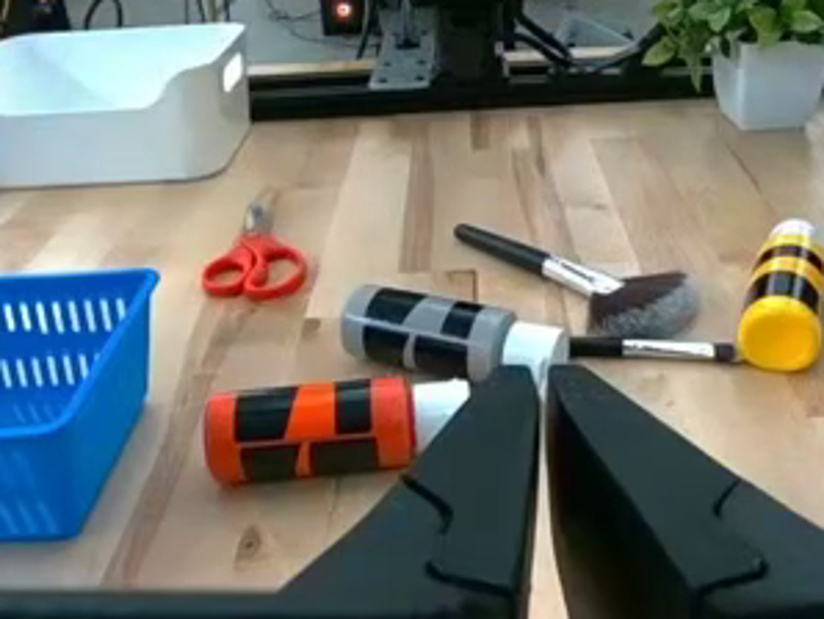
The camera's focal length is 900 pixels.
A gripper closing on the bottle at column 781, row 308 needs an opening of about 3.0 cm.
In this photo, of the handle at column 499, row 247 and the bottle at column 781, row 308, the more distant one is the handle.
